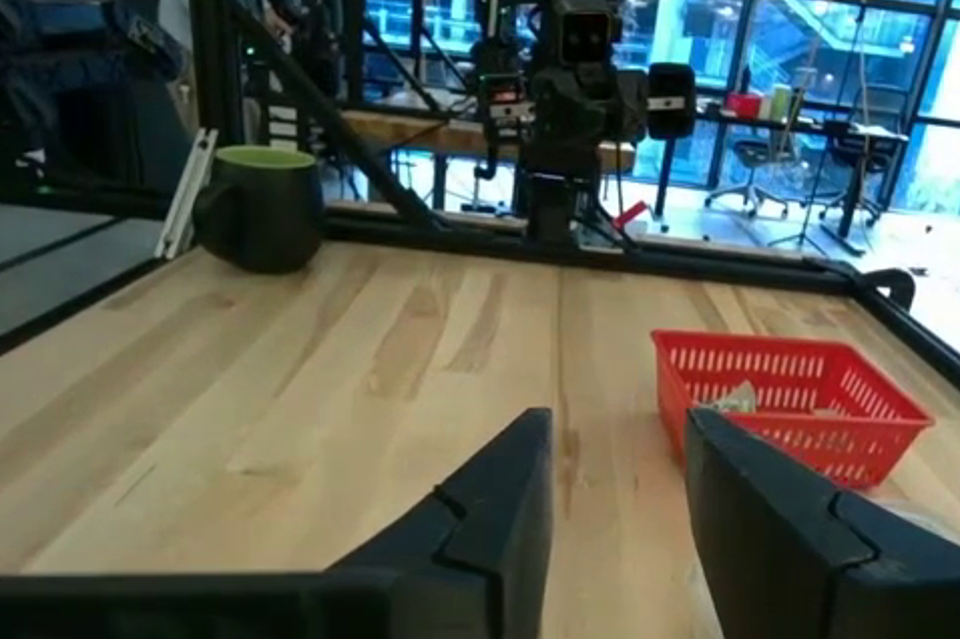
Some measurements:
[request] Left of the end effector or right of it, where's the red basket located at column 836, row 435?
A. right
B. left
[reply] A.
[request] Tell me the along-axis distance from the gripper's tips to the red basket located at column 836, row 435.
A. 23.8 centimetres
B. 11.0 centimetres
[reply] A.
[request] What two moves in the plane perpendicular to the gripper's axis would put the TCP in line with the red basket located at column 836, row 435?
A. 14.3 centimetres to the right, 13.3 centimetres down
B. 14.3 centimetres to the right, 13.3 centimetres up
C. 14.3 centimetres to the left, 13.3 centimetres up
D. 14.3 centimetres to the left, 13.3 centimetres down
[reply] A.
